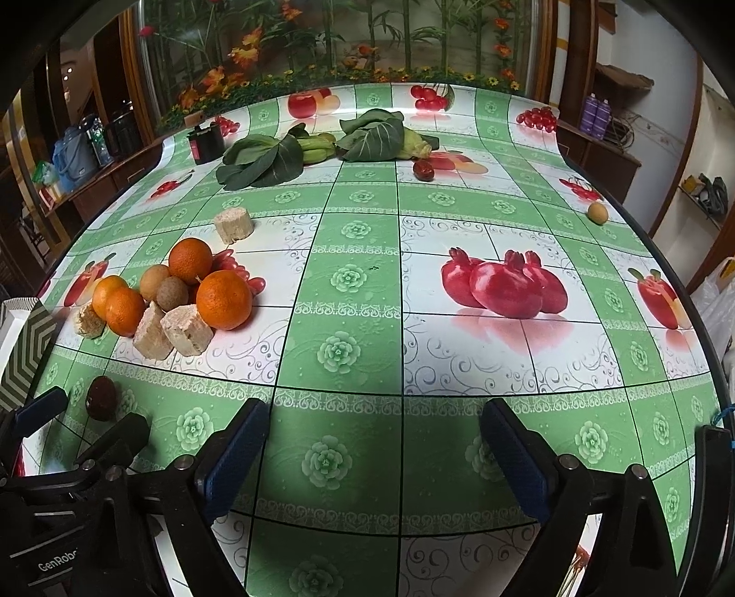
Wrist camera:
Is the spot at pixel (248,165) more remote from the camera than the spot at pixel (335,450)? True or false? True
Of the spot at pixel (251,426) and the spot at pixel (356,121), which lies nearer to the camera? The spot at pixel (251,426)
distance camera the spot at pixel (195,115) 28.1 cm
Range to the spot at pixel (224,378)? 12.8 cm
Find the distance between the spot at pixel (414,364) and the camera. 13.2 cm
